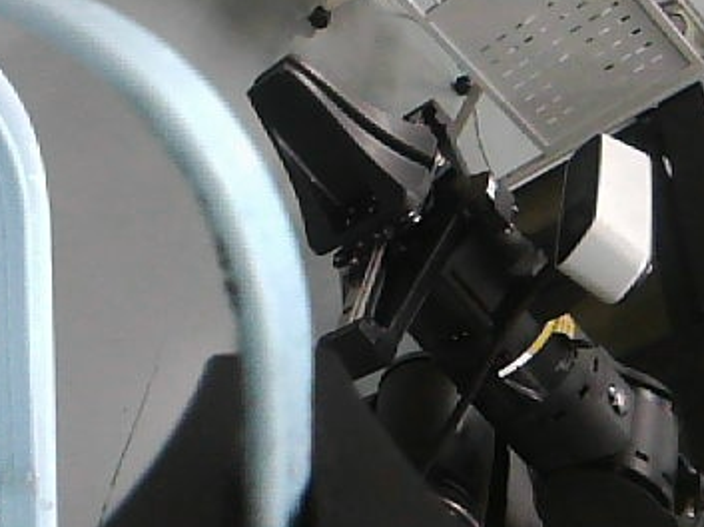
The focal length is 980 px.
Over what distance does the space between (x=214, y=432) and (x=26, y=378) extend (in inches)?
6.85

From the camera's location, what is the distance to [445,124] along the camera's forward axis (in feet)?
1.490

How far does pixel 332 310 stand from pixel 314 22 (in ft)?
7.586

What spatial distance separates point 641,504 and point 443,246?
0.136 meters

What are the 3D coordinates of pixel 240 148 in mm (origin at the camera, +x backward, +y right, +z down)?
(-93, -11, -11)

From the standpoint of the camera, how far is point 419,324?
0.399 m

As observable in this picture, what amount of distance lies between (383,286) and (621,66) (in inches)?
74.05

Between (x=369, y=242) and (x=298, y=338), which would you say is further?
(x=369, y=242)

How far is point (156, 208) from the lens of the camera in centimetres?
178.1

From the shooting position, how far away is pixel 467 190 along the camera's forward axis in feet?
1.297

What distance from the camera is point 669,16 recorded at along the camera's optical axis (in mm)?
2023

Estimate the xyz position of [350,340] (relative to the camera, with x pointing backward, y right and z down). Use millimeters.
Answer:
(-350, -1, 27)

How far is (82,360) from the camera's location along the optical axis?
1496 mm

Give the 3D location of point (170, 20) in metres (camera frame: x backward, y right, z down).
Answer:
(-2.079, -0.390, -0.521)

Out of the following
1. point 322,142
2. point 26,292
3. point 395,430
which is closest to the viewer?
point 26,292

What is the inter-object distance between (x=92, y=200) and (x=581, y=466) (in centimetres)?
135.5

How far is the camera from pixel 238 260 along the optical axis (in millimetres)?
90

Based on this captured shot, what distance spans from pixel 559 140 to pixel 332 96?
1.973 metres

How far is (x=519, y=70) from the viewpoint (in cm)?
215.6

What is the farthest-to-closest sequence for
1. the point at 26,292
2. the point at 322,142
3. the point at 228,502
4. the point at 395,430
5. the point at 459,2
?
the point at 459,2 > the point at 395,430 > the point at 322,142 > the point at 26,292 > the point at 228,502

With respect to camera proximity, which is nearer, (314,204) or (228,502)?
(228,502)

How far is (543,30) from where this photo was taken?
2081 millimetres

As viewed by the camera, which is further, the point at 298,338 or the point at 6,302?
the point at 6,302
